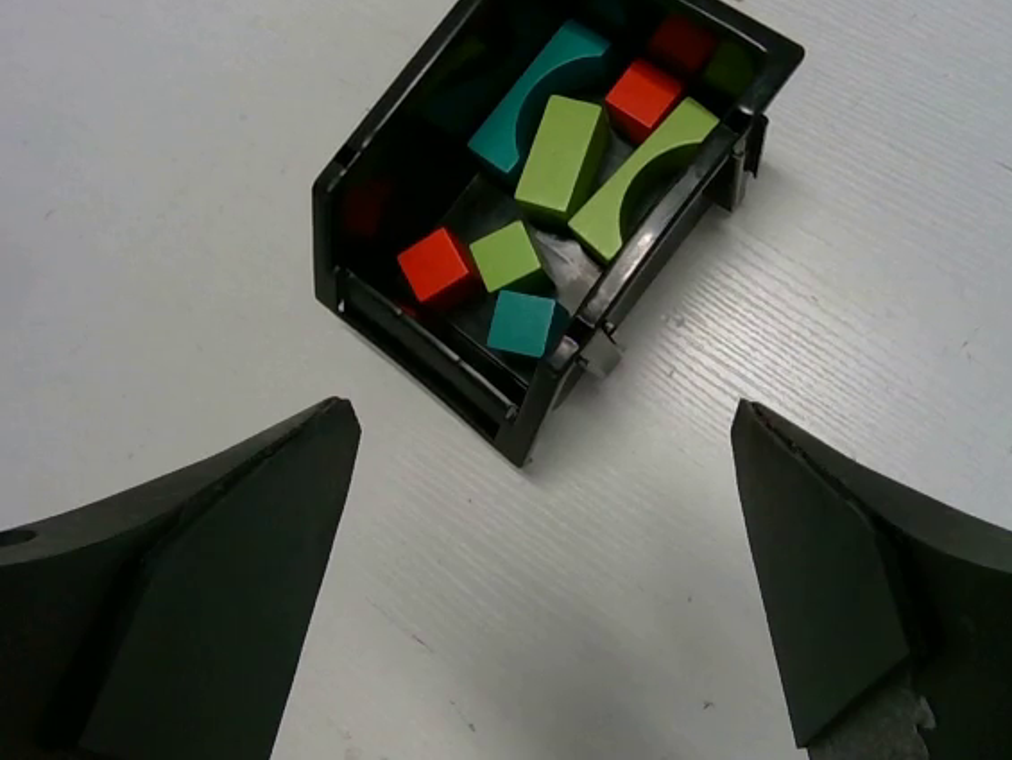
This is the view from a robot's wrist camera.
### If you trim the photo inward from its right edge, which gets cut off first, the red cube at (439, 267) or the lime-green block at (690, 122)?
The lime-green block

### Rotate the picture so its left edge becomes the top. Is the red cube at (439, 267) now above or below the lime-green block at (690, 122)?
Above

